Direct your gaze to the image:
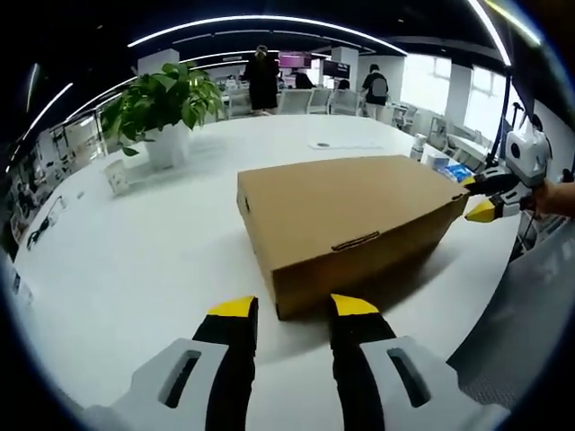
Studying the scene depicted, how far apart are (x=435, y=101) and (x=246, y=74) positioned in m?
4.756

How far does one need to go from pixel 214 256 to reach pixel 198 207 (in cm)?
12.5

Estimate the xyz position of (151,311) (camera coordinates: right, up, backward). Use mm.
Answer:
(-174, -119, -157)

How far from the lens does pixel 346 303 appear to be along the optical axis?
0.092 meters

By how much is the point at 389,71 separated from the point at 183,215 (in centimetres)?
679.7

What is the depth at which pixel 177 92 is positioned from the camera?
324mm

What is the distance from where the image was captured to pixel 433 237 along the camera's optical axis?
0.681 ft

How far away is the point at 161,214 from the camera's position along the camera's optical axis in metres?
0.296

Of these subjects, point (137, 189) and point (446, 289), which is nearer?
point (446, 289)

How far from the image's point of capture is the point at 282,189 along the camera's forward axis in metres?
0.185

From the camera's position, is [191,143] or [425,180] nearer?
[425,180]

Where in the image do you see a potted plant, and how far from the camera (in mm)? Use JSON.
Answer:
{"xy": [162, 108], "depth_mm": 315}

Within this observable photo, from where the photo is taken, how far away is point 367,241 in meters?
0.130

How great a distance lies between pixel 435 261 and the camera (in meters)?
0.226

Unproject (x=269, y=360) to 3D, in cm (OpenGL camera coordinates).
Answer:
(-2.3, -14.0, -13.9)

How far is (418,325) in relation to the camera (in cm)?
15.6

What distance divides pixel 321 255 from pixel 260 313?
0.369ft

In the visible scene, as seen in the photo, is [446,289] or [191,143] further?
[191,143]
